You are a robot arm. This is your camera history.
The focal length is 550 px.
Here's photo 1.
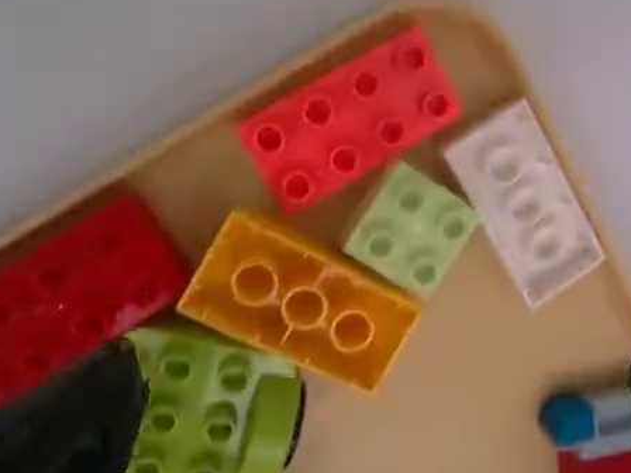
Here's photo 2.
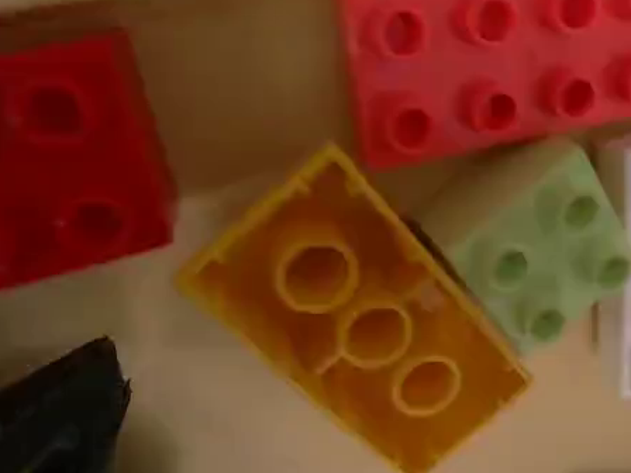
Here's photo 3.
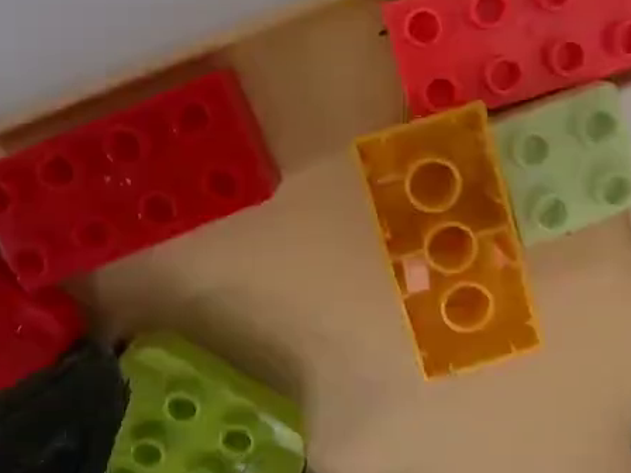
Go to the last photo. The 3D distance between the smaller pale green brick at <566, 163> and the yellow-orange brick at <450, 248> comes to 0.035 m.
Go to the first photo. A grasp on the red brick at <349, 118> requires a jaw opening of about 0.031 m.
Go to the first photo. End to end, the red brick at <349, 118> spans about 0.063 m.
